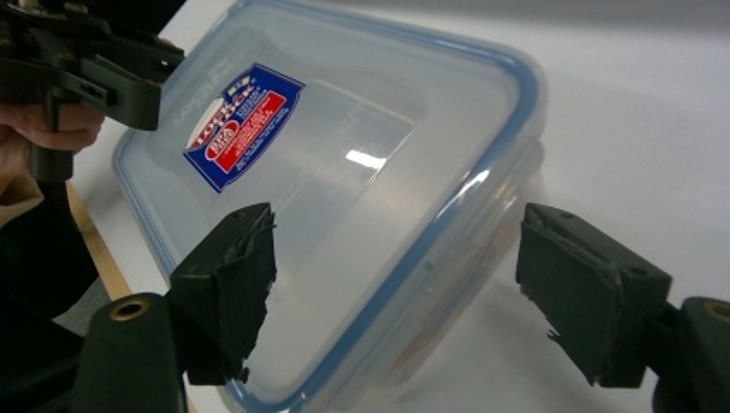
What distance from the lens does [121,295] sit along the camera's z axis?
0.906ft

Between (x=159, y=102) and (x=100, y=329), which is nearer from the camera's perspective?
(x=100, y=329)

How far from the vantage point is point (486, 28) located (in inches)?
8.24

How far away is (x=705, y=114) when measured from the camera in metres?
0.139

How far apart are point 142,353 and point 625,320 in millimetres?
80

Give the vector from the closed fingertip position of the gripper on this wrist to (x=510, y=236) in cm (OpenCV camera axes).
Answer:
(5.2, 0.6, 4.2)

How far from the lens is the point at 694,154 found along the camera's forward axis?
0.135m

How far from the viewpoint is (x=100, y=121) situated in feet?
0.819

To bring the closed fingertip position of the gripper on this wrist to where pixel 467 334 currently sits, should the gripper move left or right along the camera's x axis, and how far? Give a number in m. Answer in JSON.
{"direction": "right", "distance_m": 0.032}

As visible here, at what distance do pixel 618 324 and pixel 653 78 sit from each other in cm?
13.6

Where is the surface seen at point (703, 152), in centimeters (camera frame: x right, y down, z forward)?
(12.3, -1.9, 13.4)

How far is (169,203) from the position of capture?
0.155 m

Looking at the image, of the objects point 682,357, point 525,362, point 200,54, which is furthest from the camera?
point 200,54

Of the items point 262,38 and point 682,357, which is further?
point 262,38

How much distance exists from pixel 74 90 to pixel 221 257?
0.581 ft

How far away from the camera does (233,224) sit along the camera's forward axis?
0.082 meters

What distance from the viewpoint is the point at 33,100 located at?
0.220 metres

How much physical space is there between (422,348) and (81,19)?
0.266 metres

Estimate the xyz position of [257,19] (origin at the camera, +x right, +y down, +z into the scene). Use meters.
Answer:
(-0.054, -0.095, 0.189)

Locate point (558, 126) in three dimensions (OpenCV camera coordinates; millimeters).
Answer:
(86, -35, 165)

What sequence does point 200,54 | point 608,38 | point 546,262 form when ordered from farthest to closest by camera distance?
point 200,54 → point 608,38 → point 546,262

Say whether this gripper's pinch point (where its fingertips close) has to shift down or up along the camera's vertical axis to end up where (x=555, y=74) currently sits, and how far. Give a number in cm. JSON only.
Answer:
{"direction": "up", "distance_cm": 6.9}

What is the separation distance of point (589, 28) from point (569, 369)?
15.4 cm

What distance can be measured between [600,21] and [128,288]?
33.6 cm

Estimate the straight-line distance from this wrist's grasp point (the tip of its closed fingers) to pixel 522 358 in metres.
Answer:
0.072

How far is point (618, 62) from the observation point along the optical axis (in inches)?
6.43

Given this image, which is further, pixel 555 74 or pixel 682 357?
pixel 555 74
